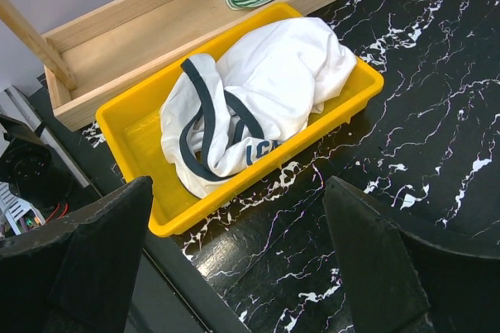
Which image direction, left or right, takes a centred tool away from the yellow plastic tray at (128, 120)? Right
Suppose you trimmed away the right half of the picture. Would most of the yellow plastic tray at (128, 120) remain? Yes
